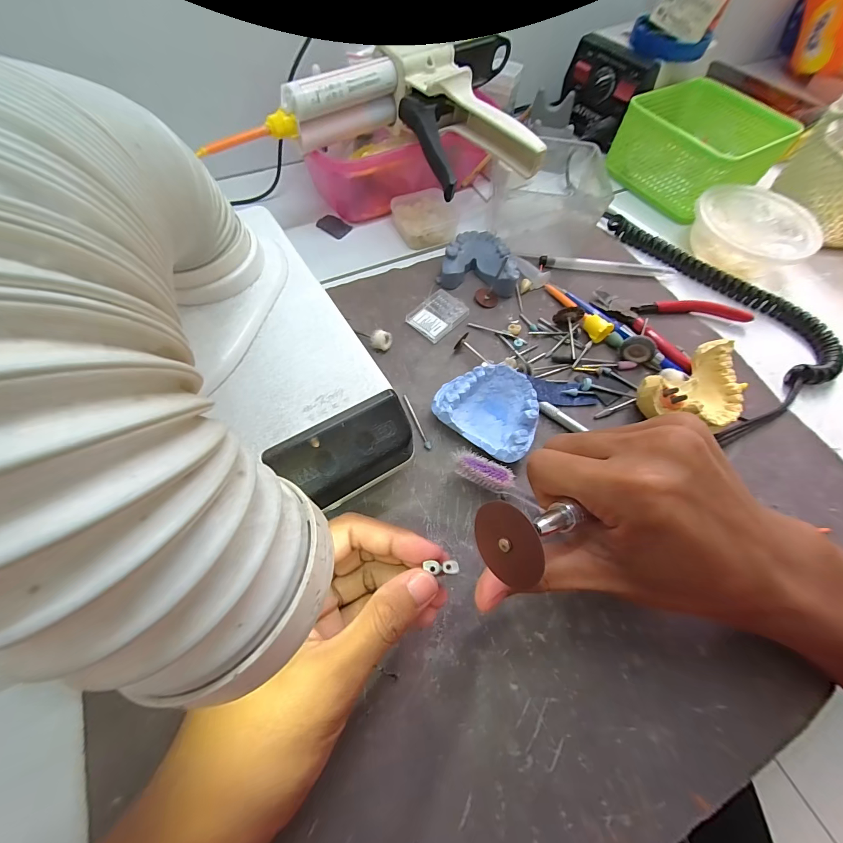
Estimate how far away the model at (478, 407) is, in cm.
24.6
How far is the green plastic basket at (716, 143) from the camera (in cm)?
39.0
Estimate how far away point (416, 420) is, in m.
0.251
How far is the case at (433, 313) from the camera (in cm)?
29.9
